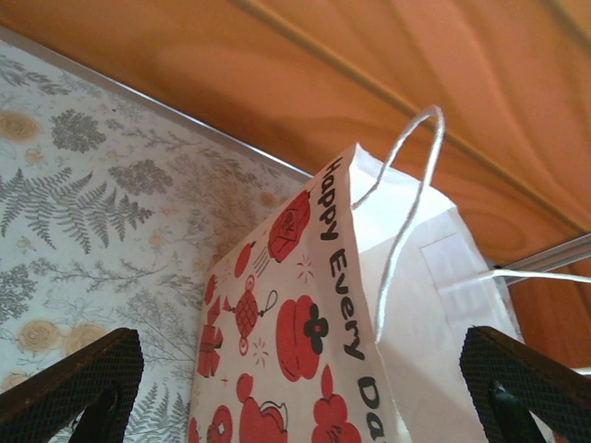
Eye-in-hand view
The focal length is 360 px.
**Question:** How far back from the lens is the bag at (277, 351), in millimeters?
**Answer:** roughly 254 millimeters

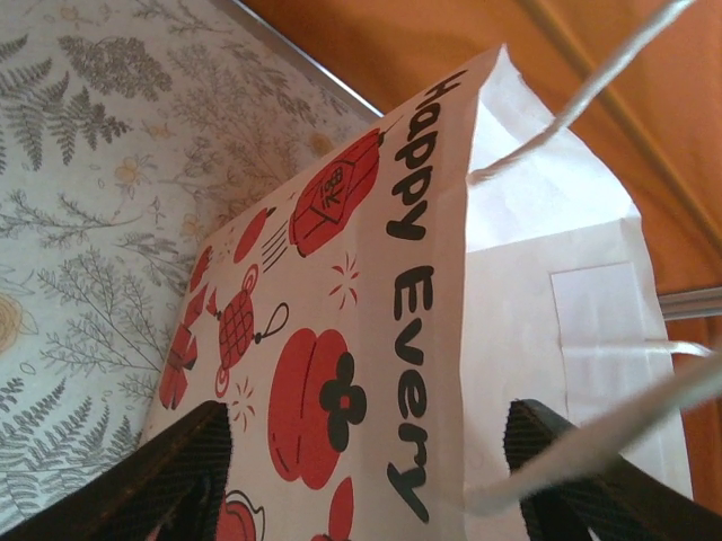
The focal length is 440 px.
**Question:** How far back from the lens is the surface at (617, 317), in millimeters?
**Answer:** roughly 207 millimeters

